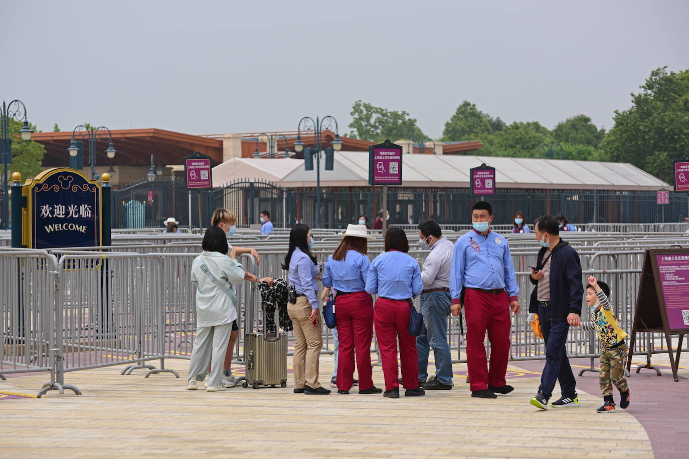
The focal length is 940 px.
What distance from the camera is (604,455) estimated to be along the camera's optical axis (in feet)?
21.9

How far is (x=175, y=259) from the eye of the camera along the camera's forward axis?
10.9m

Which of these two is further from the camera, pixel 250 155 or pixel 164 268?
pixel 250 155

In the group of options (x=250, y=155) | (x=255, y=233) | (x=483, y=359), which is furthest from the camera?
(x=250, y=155)

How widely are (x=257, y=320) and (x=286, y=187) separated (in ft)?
109

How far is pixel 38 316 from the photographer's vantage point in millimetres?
9570

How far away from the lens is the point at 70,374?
1125cm

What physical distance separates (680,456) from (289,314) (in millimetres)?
4408

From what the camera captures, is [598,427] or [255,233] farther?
[255,233]

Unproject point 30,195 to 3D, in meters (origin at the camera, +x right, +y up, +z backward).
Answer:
(-4.76, 0.51, -14.23)

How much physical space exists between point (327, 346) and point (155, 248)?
601 centimetres

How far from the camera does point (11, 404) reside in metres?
9.12

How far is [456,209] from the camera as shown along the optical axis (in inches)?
1622

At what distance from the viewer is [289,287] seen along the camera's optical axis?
9.81 m

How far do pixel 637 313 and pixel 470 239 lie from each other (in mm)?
2418

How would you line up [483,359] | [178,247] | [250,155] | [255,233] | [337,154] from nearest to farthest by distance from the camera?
[483,359] → [178,247] → [255,233] → [337,154] → [250,155]

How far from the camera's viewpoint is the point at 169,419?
8117 millimetres

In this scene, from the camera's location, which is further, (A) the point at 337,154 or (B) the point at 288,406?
(A) the point at 337,154

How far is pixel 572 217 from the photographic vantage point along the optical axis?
151 ft

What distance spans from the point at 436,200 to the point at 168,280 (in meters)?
30.4

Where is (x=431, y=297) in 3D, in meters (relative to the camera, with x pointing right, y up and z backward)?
(0.93, -0.72, -10.02)

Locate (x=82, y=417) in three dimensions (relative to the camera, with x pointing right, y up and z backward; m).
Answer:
(-2.32, -1.66, -8.30)

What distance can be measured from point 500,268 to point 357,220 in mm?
29839
